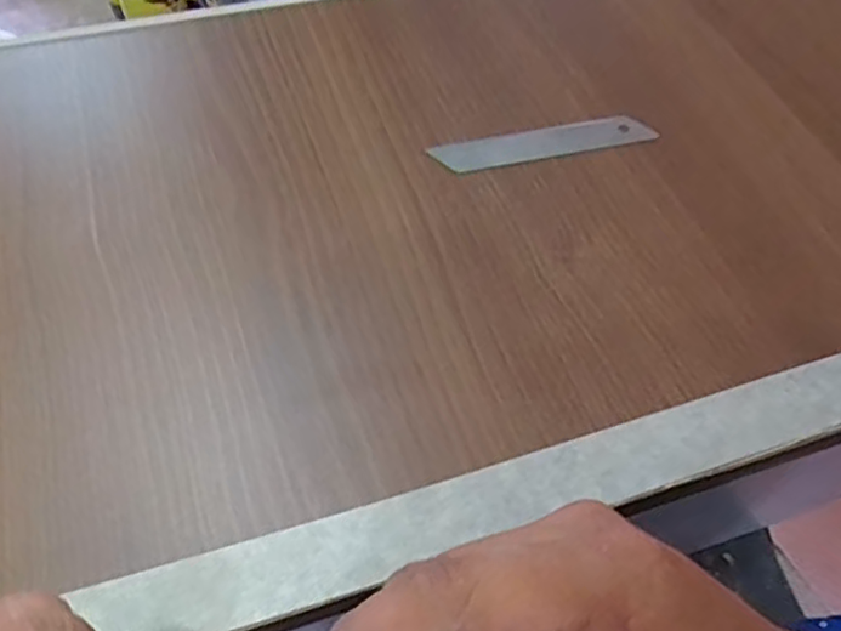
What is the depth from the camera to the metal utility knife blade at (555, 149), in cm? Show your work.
Edges: (437, 162), (649, 126)
True size across the view ≈ 9.7 cm
Apparent size = √((649 - 437)² + (162 - 126)²) = 215 px
Focal length ≈ 720 px
Distance = focal length × true size / apparent size = 720 × 9.7 / 215 = 32.5 cm
